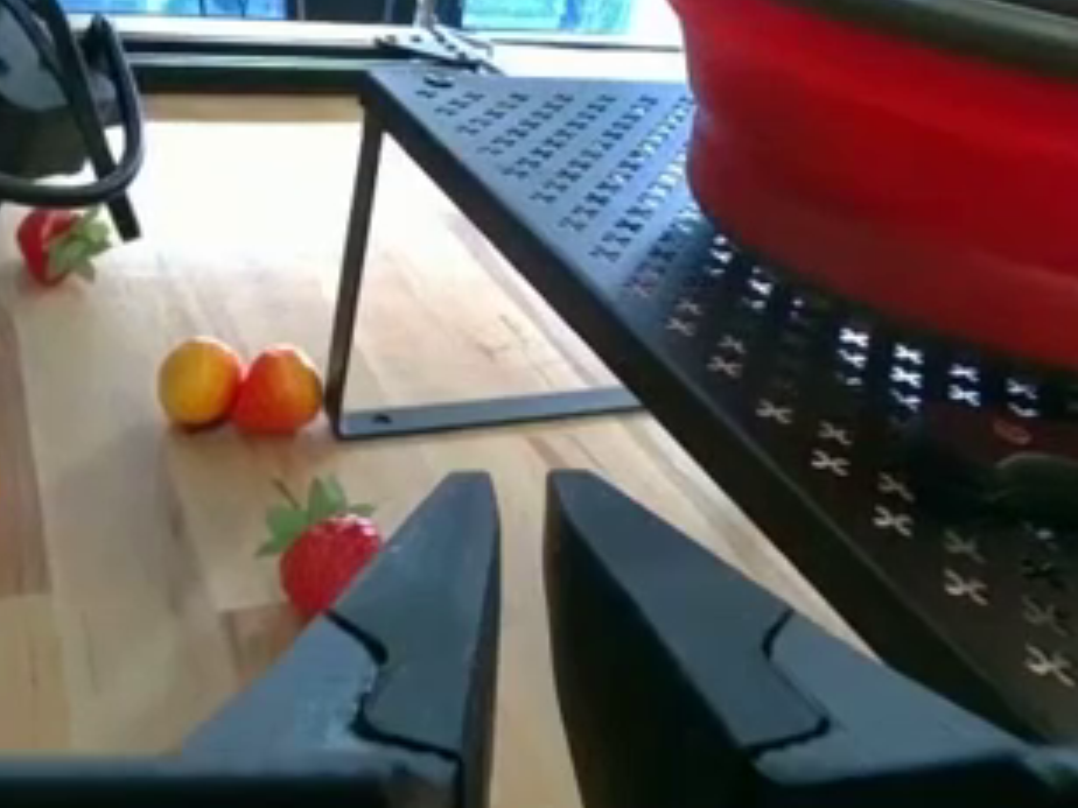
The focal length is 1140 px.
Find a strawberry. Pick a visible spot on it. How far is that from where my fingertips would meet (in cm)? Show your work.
Where the fingertips would meet: pixel (539, 509), depth: about 10.9 cm
Strawberry: pixel (75, 243), depth: about 49.4 cm
Ahead = object depth - fingertip depth = 49.4 - 10.9 = 38.5 cm
Right of the fingertips: about -16.5 cm
Down from the fingertips: about -5.0 cm
Total distance = sqrt(ahead^2 + right^2 + down^2) = sqrt(38.5^2 + (-16.5)^2 + (-5.0)^2) = 42.2 cm
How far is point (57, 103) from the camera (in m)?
0.373
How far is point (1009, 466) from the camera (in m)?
0.175
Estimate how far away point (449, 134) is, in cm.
31.5
